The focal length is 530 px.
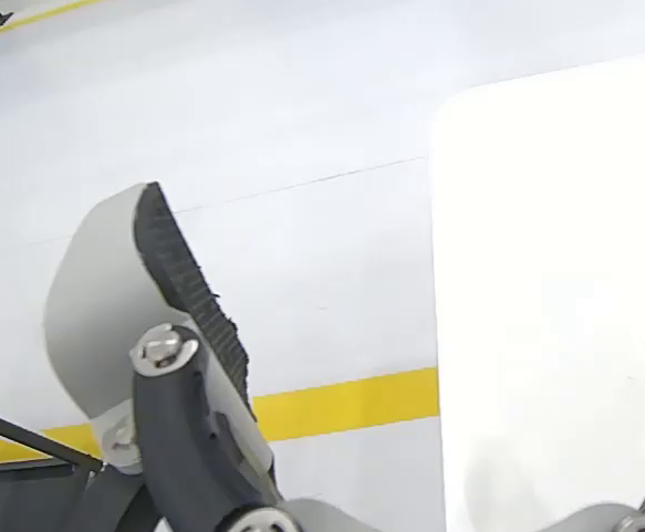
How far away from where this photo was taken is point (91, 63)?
96.00 inches

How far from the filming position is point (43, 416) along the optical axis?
1.378 metres

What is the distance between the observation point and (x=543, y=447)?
0.273 meters

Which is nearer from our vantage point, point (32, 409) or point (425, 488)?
point (425, 488)

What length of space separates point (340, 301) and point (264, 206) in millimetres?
413

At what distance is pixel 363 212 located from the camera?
136.7cm

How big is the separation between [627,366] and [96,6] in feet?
10.425

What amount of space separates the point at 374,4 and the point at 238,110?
0.669 metres

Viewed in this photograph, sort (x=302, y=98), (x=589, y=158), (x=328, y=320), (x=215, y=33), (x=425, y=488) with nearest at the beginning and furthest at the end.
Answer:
(x=589, y=158), (x=425, y=488), (x=328, y=320), (x=302, y=98), (x=215, y=33)

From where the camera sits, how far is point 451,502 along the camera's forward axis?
10.99 inches

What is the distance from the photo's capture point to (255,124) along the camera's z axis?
1.752m

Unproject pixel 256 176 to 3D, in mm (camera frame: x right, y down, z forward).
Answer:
(-190, -261, 1600)

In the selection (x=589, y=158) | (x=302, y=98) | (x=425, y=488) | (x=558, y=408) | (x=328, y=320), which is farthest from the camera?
(x=302, y=98)

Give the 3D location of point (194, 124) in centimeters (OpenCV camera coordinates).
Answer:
(-42.9, -47.9, 187.8)

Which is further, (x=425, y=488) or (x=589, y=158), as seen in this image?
(x=425, y=488)

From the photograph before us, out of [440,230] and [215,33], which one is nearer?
[440,230]

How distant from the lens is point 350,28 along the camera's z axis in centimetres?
189.7

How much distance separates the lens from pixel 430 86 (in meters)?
1.549

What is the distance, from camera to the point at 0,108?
96.84 inches

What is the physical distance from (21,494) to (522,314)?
4.025 feet

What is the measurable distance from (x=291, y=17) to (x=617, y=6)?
1.254 metres

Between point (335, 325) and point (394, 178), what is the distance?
43.0cm

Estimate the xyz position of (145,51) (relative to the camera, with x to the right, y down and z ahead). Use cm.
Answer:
(-74.1, -90.1, 233.3)
